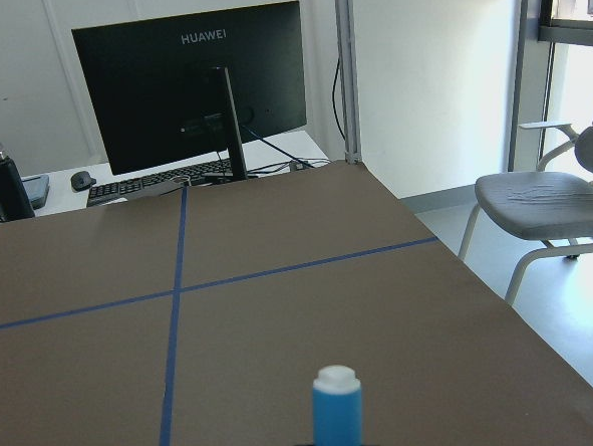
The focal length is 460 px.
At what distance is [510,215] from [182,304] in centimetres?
134.2

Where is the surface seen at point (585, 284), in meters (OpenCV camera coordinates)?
(1.226, 0.262, 1.958)

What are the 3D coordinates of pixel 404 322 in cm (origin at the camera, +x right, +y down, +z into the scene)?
(12.9, 11.9, 55.2)

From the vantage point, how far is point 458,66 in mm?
2381

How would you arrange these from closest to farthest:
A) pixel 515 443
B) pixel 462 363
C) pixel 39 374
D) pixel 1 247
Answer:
pixel 515 443 → pixel 462 363 → pixel 39 374 → pixel 1 247

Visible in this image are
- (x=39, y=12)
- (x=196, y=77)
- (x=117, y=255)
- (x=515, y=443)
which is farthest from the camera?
(x=39, y=12)

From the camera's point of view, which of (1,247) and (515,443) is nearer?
(515,443)

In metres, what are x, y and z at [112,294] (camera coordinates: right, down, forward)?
(-0.270, 0.106, 0.682)

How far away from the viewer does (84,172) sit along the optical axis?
58.54 inches

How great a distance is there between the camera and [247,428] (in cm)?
44.5

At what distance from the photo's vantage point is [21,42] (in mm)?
2392

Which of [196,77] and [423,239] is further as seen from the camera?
[196,77]

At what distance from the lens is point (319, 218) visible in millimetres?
825

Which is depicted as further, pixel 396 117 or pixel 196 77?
pixel 396 117

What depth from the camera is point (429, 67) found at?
236.2 cm

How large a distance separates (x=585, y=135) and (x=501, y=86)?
0.789 m

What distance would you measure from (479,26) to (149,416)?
2.432 m

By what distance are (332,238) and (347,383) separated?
606 millimetres

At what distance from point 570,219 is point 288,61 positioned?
107.9 centimetres

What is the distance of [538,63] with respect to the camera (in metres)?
2.410

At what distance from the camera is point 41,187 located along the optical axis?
1390 millimetres

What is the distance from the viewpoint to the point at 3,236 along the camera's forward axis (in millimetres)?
912

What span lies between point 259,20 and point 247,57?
0.089m
